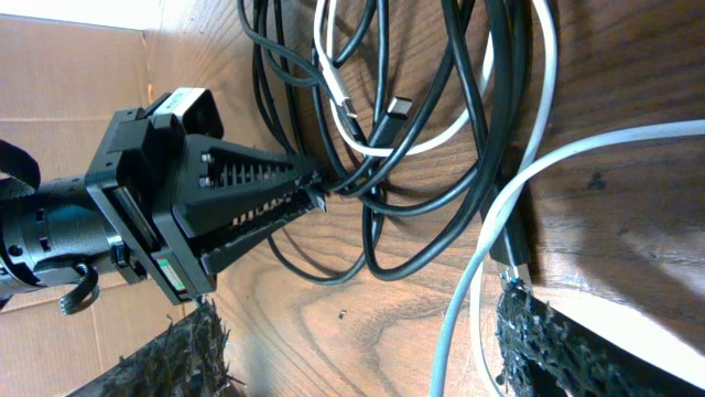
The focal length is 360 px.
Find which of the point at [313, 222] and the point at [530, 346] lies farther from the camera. point at [313, 222]
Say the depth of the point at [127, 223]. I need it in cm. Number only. 15.2
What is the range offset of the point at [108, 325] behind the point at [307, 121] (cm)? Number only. 55.8
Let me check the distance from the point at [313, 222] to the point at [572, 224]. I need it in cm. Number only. 16.3
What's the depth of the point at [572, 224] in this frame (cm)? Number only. 10.5
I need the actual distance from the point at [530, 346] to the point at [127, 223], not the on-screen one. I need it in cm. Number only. 15.6
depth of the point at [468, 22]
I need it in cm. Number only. 12.5
